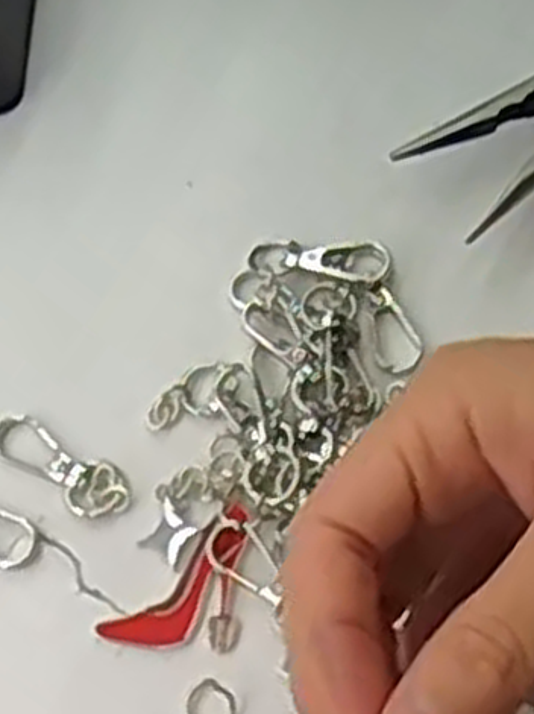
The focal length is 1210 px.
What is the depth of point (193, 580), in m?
0.299
